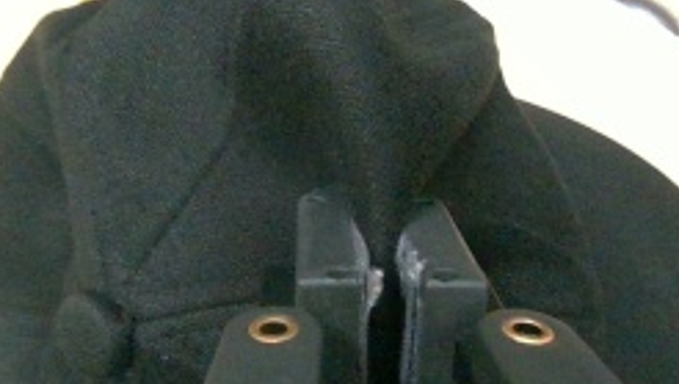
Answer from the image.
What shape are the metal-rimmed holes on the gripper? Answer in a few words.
Round, like small rings

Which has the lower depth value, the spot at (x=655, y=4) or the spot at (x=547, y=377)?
spot at (x=547, y=377)

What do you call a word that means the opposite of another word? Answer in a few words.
An antonym

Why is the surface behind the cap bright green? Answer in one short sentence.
The surface behind the cap isn't green; it looks white.

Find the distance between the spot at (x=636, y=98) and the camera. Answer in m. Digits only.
0.311

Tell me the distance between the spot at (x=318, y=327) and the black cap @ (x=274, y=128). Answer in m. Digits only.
0.057

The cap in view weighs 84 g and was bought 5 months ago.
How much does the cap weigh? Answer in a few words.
84 g

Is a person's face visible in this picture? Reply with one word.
No

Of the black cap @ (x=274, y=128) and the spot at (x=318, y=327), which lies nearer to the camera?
spot at (x=318, y=327)

